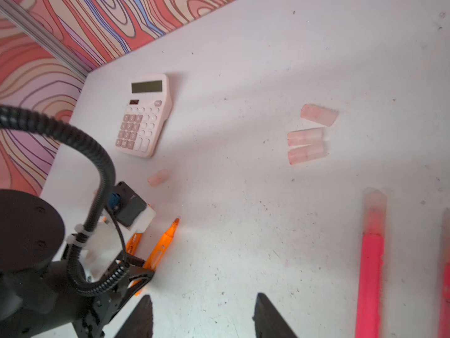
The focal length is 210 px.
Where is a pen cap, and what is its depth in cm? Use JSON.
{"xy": [374, 199], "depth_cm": 19.4}
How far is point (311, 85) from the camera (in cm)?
26.6
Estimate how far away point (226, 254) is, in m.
0.254
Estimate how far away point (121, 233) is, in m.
0.208
